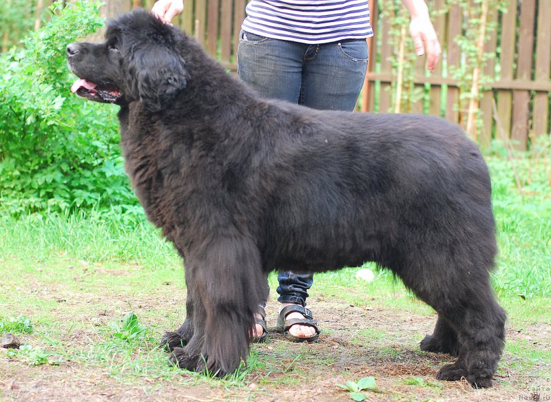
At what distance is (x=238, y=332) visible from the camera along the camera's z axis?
10.5 ft

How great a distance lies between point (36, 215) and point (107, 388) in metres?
3.45

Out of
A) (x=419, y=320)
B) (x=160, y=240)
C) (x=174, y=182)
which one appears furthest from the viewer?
(x=160, y=240)

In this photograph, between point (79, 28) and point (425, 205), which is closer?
point (425, 205)

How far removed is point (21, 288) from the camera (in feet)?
15.4

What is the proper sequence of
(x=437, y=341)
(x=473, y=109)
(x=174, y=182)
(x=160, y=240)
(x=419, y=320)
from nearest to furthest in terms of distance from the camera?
(x=174, y=182) < (x=437, y=341) < (x=419, y=320) < (x=160, y=240) < (x=473, y=109)

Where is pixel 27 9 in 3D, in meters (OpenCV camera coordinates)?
(-5.46, -4.22, 14.52)

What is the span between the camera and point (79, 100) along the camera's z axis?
6.23 metres

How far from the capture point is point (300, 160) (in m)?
3.20

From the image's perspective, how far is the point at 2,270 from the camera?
5059mm

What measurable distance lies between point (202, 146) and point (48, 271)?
8.46 ft

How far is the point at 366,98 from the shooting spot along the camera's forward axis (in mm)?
8914

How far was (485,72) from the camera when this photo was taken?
9.91m

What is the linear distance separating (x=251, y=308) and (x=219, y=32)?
29.5 ft

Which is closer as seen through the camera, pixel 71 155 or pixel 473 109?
pixel 71 155

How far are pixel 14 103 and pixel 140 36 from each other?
305cm

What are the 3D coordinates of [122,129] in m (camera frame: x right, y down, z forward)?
(-0.79, -0.37, 3.39)

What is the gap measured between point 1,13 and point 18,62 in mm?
8898

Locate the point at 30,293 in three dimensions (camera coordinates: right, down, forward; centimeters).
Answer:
(-170, 64, 458)

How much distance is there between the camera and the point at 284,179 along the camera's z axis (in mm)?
3182

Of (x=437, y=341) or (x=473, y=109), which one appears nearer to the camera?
(x=437, y=341)

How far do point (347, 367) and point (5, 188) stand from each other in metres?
4.16

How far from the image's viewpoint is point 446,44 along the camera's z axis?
10.2 meters
